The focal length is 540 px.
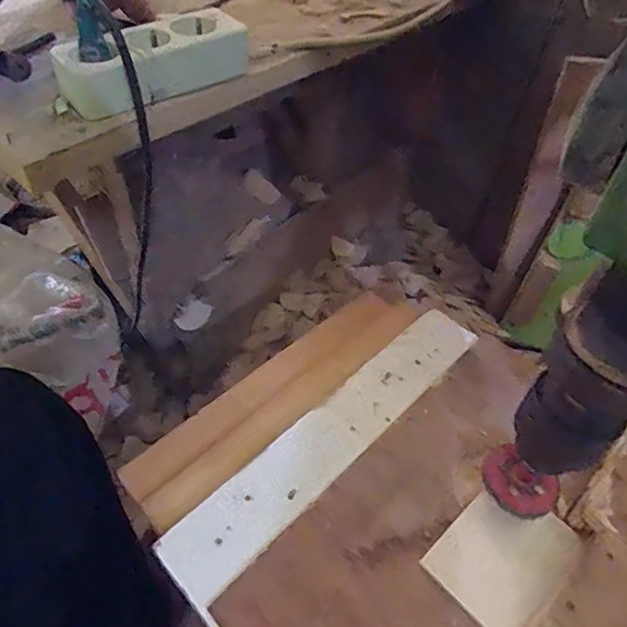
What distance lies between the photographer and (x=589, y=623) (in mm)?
340

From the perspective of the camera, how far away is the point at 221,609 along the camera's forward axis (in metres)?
0.360

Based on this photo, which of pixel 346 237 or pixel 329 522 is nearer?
pixel 329 522

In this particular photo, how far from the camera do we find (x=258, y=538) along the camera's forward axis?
1.317 feet

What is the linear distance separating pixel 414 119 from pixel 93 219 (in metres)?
0.574

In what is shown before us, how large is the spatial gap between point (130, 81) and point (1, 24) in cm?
17.8

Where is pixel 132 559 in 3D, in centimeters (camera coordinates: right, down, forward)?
(-18.1, 24.5, 53.8)

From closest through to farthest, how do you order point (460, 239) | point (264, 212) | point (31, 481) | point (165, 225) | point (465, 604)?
point (465, 604) → point (31, 481) → point (165, 225) → point (264, 212) → point (460, 239)

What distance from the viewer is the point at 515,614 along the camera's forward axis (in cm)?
37.0

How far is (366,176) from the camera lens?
39.33 inches

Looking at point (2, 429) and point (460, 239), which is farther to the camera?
point (460, 239)

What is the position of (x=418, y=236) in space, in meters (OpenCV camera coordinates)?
(0.212, -0.158, 1.097)

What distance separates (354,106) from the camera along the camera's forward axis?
34.89 inches

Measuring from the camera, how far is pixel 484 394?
48.4cm

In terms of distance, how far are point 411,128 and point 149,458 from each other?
29.32 inches

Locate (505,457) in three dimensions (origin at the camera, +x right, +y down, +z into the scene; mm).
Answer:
(140, 105, 409)

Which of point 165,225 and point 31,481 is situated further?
point 165,225

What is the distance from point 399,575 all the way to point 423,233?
80.6cm

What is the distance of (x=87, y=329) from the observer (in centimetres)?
46.7

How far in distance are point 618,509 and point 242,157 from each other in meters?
0.709

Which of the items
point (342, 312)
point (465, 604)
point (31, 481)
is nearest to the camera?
point (465, 604)

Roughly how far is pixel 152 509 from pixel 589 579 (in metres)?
0.306

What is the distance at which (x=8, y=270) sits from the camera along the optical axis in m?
0.516
